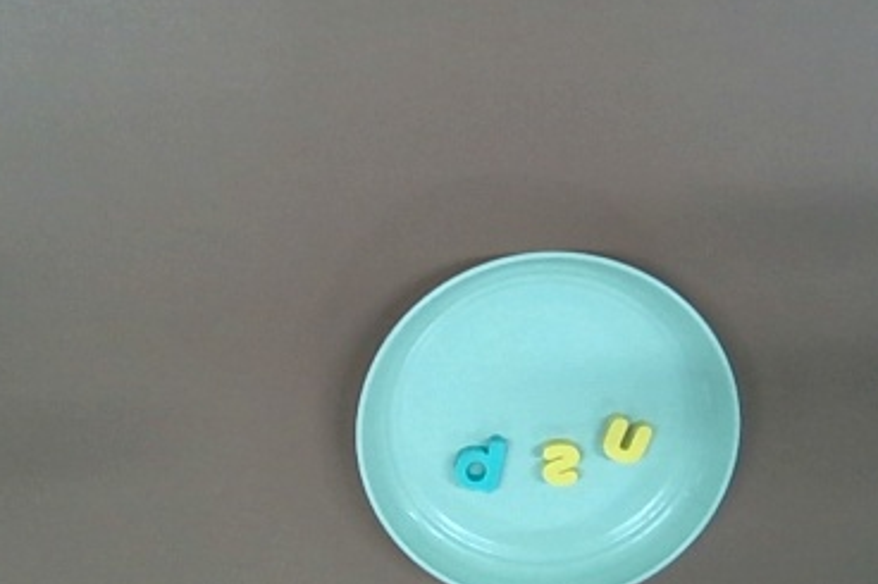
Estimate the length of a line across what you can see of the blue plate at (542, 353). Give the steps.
Actual size: about 19.7 cm
Edges: (356, 430), (738, 430)
Size in the image = 738 - 356 = 382 px
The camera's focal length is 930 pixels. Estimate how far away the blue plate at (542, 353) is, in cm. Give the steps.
Distance from the camera = focal length * actual size / size in the image = 930 * 19.7 / 382 = 48.0 cm
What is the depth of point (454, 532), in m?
0.505
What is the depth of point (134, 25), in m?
0.444
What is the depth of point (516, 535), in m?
0.510
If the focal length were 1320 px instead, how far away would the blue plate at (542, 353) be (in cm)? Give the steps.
Distance from the camera = focal length * actual size / size in the image = 1320 * 19.7 / 382 = 68.1 cm
